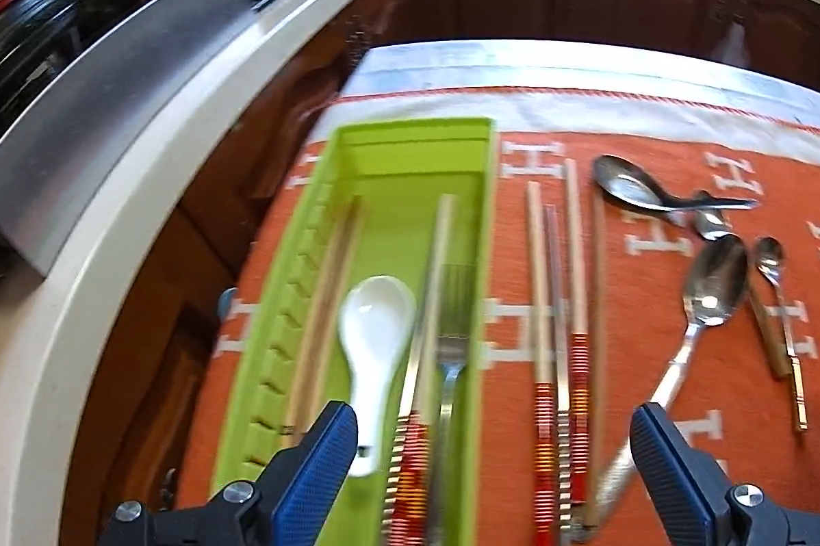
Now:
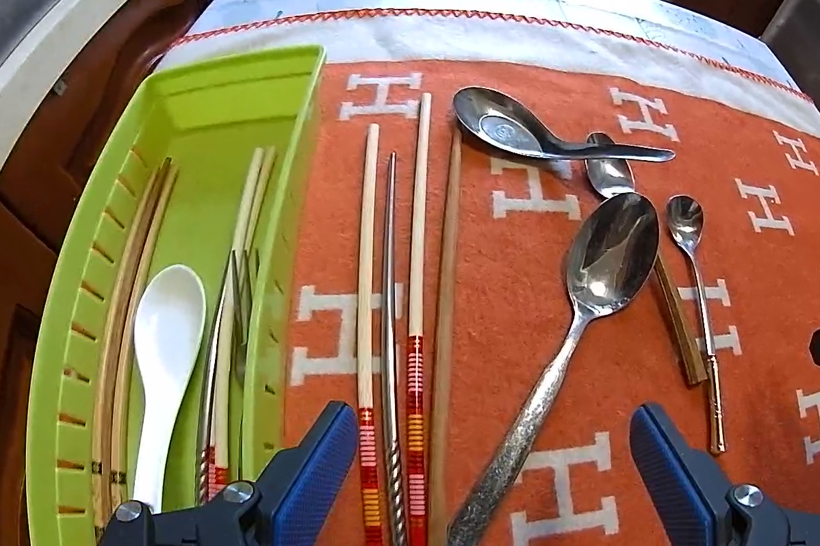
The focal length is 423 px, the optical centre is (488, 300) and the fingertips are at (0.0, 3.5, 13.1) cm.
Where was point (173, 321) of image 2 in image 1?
[379, 317]
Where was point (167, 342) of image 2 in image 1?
[375, 332]
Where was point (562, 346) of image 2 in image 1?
[683, 346]
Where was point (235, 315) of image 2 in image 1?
[440, 316]
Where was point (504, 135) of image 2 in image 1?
[631, 193]
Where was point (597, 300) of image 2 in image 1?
[707, 314]
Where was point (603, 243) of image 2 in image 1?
[709, 273]
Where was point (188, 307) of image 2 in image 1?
[393, 307]
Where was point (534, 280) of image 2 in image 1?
[661, 299]
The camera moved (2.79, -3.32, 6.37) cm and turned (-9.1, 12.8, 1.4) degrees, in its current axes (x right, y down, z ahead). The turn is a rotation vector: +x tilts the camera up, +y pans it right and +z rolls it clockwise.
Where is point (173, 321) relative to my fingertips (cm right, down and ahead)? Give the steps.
Match in image 1: (379, 317)
Lens distortion: too large to triangulate
Estimated depth ≈ 14.9 cm
Right of the camera ≈ -13.9 cm
Down from the camera ≈ 0.9 cm
From the fingertips = (right, down, depth) − fingertips = (-13.9, 0.9, 14.9) − (0.0, 3.5, 13.1) = (-13.9, -2.6, 1.8) cm
If I closed now, would that point be between the fingertips? no
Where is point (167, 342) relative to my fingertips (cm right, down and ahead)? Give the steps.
Match in image 1: (375, 332)
Lens distortion: too large to triangulate
Estimated depth ≈ 14.5 cm
Right of the camera ≈ -14.0 cm
Down from the camera ≈ 1.8 cm
From the fingertips = (right, down, depth) − fingertips = (-14.0, 1.8, 14.5) − (0.0, 3.5, 13.1) = (-14.0, -1.7, 1.4) cm
If I closed now, would that point be between the fingertips? no
